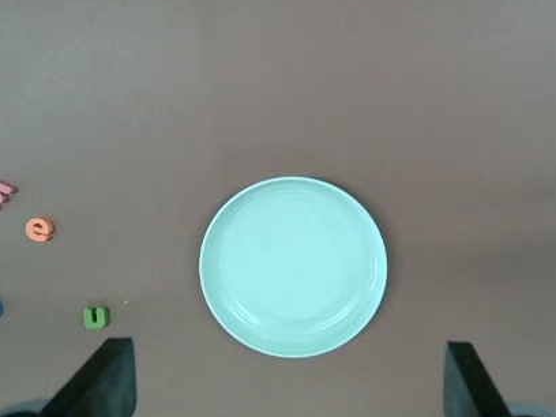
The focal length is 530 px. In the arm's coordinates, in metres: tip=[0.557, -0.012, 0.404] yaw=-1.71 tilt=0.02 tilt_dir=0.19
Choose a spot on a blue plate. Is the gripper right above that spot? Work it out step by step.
Blue plate: pixel (293, 251)
Going straight down, the gripper lands at: (317, 183)
Gap right in the image ~ -0.027 m
Gap up in the image ~ -0.077 m
Image right, in the arm's axes = (cos(yaw), sin(yaw)) = (cos(-1.71), sin(-1.71)) = (-0.139, -0.990)
Image up, in the arm's axes = (-sin(yaw), cos(yaw)) = (0.990, -0.139)
Move = gap right * image right + gap up * image up = -0.027 * (-0.139, -0.990) + (-0.077) * (0.990, -0.139) = (-0.072, 0.037) m
Target = tip + move = (0.557, -0.012) + (-0.072, 0.037) = (0.485, 0.025) m
Length of the move = sqrt((-0.072)**2 + 0.037**2) = 0.081 m
Lined up (within 0.02 m)? 0.081 >= 0.02, so no
